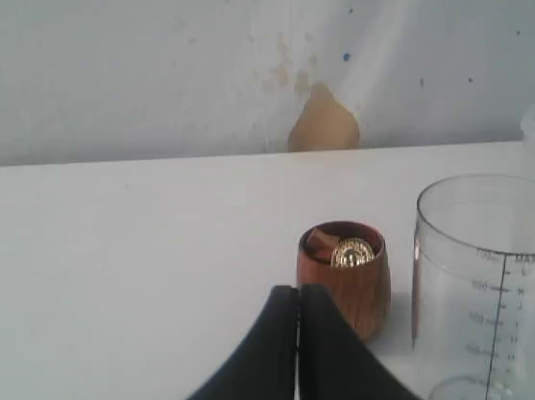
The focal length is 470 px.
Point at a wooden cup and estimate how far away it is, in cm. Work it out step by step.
Position in the image: (342, 279)
Endpoints: (307, 231), (389, 302)
Apparent size = √((389 − 307)² + (302 − 231)²) = 108 px
Actual size ≈ 8.4 cm
Distance from the camera = focal length × actual size / apparent size = 470 × 8.4 / 108 = 36.6 cm
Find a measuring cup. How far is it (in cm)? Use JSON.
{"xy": [500, 294], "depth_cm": 23.5}
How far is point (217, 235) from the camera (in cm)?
52.6
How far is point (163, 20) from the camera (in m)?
0.697
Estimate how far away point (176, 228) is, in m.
0.548
